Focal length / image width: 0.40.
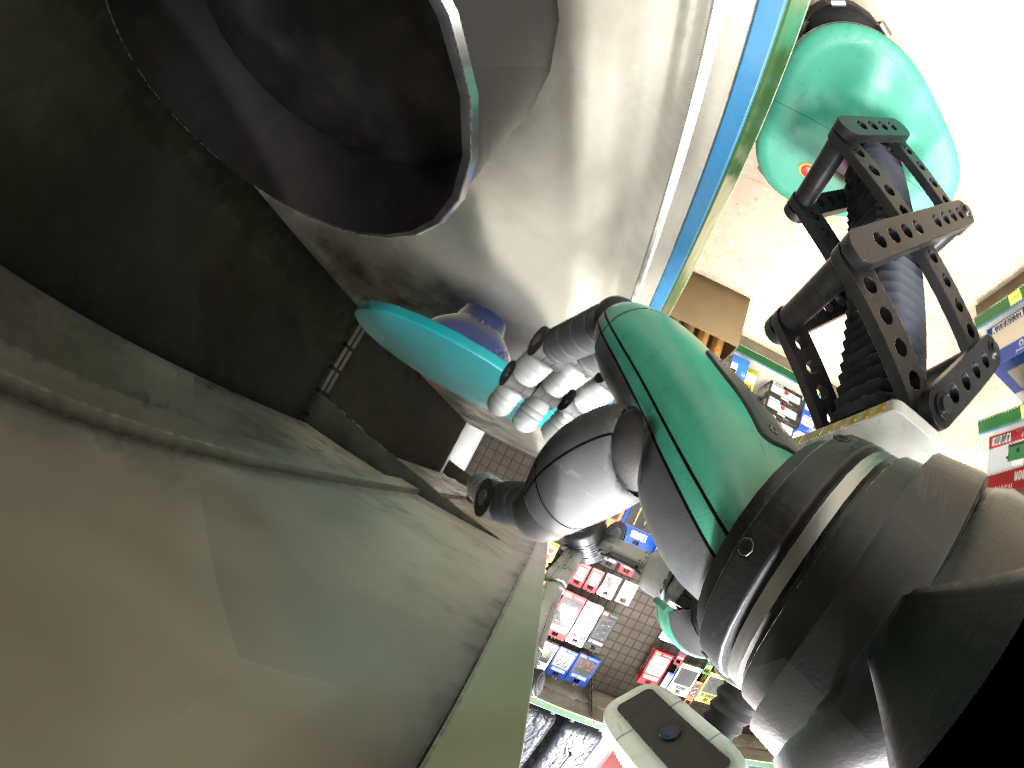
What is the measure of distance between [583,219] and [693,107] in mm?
132

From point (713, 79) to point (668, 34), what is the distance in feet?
0.076

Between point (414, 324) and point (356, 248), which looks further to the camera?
point (356, 248)

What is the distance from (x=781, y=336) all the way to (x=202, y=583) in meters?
0.700

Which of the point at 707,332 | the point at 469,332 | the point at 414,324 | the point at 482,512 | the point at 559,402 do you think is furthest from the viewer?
the point at 707,332

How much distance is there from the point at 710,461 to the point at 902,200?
2.377 ft

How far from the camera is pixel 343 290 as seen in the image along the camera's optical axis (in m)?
0.658

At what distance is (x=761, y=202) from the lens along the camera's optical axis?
1.115m

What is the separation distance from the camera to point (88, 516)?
0.075 metres

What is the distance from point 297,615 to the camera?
120 mm

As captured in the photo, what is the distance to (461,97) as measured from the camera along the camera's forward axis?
0.095m

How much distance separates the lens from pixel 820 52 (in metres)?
0.426

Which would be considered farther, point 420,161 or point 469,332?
point 469,332

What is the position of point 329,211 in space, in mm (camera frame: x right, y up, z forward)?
(-118, 111, 227)

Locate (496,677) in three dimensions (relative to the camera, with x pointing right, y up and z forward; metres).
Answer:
(-0.005, -0.097, 0.110)

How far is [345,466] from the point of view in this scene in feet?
1.470

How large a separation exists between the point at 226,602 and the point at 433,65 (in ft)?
0.778

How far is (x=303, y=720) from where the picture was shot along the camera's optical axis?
0.069 metres

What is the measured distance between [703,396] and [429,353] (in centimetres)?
33.0

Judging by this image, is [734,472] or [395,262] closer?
[734,472]

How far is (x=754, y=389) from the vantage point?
2.040 meters

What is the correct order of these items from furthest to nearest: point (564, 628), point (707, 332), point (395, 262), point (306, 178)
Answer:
point (564, 628) → point (707, 332) → point (395, 262) → point (306, 178)

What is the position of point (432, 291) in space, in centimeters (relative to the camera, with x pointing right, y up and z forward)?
(-9.1, 10.6, 45.1)
